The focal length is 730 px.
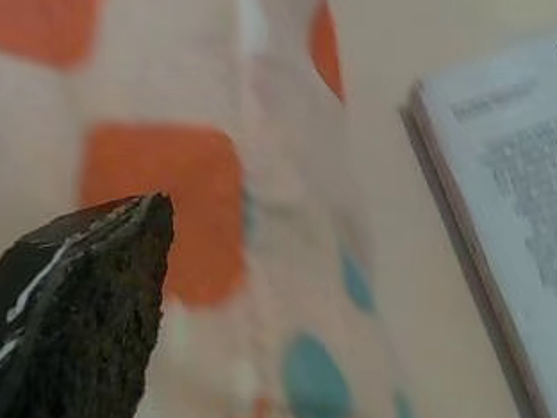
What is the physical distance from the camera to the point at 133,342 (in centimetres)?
9.4

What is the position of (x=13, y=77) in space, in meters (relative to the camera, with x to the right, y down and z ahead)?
(-0.041, -0.020, 0.114)

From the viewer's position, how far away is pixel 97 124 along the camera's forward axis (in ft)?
0.405

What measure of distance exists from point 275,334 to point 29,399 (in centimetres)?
7.7

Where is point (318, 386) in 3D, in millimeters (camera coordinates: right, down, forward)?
(8, 35, 147)

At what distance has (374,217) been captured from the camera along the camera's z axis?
0.680ft

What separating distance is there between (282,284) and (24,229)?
0.055 metres

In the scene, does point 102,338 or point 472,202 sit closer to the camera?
point 102,338

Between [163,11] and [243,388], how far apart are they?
7.1 cm

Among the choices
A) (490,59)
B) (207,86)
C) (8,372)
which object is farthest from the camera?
(490,59)

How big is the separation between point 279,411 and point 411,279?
2.90 inches

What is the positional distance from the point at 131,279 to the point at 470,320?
12.1 centimetres

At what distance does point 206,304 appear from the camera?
13.0 cm

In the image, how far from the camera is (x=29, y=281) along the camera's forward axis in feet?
0.247

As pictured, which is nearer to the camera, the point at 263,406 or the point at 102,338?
the point at 102,338

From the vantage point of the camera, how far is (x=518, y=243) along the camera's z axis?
0.199m

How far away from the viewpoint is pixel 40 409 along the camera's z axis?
0.069m

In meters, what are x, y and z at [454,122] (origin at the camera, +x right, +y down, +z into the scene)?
(0.055, -0.027, 0.222)

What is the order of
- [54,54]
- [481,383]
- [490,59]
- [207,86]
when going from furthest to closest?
[490,59]
[481,383]
[207,86]
[54,54]

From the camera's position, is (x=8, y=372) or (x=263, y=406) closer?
(x=8, y=372)

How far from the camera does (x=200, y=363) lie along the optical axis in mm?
124

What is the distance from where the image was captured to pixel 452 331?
0.189m
